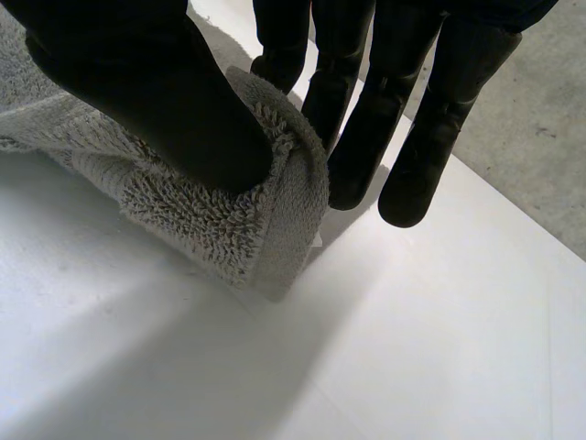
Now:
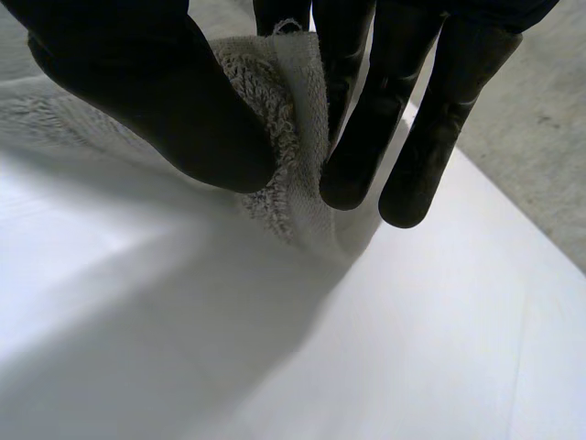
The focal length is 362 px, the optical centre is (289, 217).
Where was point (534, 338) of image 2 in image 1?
[560, 329]
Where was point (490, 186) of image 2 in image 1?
[498, 195]
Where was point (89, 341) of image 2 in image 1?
[195, 324]
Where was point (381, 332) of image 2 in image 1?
[423, 320]
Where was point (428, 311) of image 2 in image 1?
[460, 303]
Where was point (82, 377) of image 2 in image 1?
[196, 351]
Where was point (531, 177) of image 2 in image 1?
[536, 184]
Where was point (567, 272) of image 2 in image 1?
[582, 271]
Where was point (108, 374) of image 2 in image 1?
[214, 350]
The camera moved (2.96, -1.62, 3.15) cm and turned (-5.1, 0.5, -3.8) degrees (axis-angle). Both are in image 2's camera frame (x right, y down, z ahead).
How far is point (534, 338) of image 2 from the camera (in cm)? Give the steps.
Same point in image 1: (560, 329)
Lens distortion: small
Corrected for the turn = (560, 329) rotated by (5.1, -0.5, 3.8) degrees = (542, 311)
Shift in y = 311 - 338 = -27 px
Pixels from centre = 311 - 217 = 94 px
Depth = (focal length * move down - pixels from centre * move ahead) / shift = (362 * (-1.62) - 94 * 3.15) / (-27) = (-586.44 - 296.1) / (-27) = -882.54 / (-27) = 32.7 cm
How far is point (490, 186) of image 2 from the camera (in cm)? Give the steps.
Same point in image 1: (498, 195)
Lens distortion: small
Corrected for the turn = (498, 195) rotated by (5.1, -0.5, 3.8) degrees = (497, 177)
Shift in y = 177 - 186 = -9 px, too small to triangulate
Estimated depth ≈ 52.9 cm
